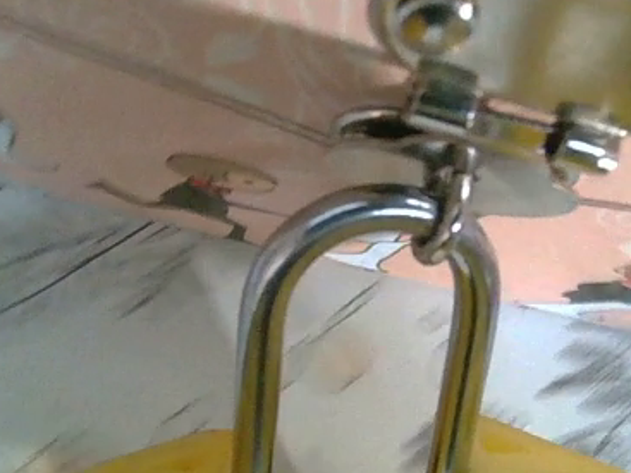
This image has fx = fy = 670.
How far does the spot at pixel (181,380) lie from the point of view of this shot?
10.5 centimetres
So which is further, the spot at pixel (47,188) or the padlock near (463,398)?
The spot at pixel (47,188)
the spot at pixel (150,341) vs the spot at pixel (291,236), which is further away
The spot at pixel (150,341)
Which one is closer to the lens, the spot at pixel (461,62) or the spot at pixel (523,436), in this image?
The spot at pixel (461,62)
what depth is the spot at pixel (315,334) at
11.0 centimetres
Report the point-to-point distance between the spot at pixel (523,436) and the padlock near (463,398).
2.0 centimetres
Now find how far the spot at pixel (291,236) is from the spot at pixel (315,334).
5.2 centimetres
How far would I have to move to get from the spot at pixel (47,188) to the spot at pixel (150,341) in a straight line?
2.9 centimetres
